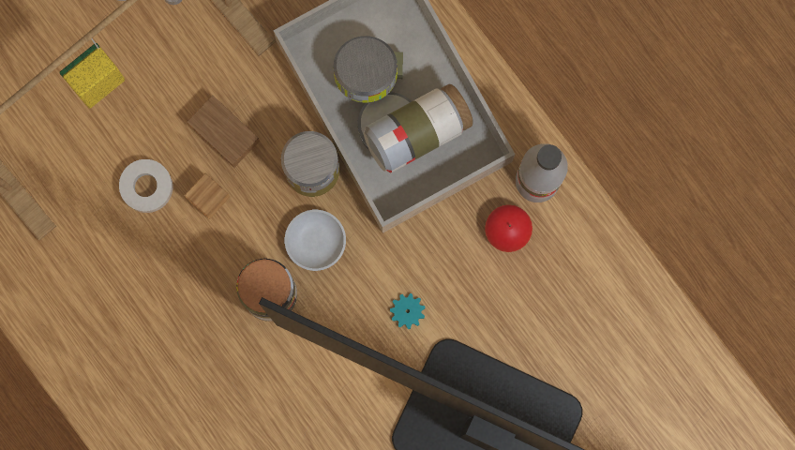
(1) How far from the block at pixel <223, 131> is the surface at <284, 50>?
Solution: Roughly 0.14 metres.
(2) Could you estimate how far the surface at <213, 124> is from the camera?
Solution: Roughly 2.93 metres.
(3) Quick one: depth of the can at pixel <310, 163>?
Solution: Roughly 2.84 metres.
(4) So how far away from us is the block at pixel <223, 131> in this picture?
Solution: Roughly 2.93 metres.
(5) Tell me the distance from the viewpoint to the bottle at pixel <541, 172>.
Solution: Roughly 2.77 metres.
